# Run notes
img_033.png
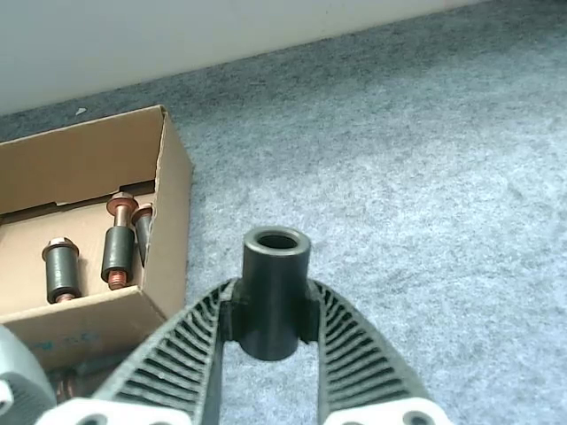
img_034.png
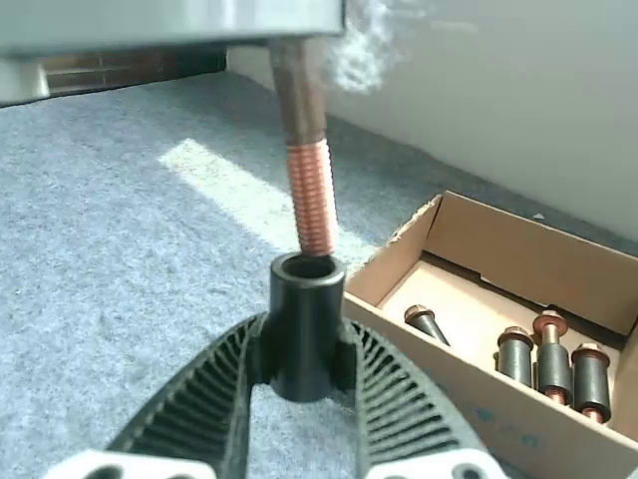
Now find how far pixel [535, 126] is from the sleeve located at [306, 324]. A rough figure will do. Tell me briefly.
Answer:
roughly 0.41 m
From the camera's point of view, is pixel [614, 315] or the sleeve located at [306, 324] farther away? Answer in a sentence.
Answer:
Pixel [614, 315] lies farther out.
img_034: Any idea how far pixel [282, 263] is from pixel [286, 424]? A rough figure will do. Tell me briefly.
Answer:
Looks like 0.16 m.
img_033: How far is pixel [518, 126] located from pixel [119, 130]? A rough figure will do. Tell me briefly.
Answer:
Just about 0.28 m.
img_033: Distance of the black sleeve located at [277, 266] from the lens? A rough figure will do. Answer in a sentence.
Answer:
That's 0.10 m.
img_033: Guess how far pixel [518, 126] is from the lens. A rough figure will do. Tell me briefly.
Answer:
0.28 m.
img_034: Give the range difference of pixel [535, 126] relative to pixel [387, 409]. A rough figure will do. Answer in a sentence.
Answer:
It's 0.35 m deeper.
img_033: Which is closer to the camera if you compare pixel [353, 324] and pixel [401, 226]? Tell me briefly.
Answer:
Closer: pixel [353, 324]
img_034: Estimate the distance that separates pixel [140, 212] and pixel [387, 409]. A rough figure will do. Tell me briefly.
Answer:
Roughly 0.35 m in a straight line.
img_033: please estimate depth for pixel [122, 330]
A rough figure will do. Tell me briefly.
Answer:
Around 0.20 m.
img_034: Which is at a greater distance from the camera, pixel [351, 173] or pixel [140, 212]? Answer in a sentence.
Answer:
Pixel [351, 173] is more distant.
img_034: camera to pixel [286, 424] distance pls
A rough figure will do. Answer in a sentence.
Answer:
It's about 0.23 m away.
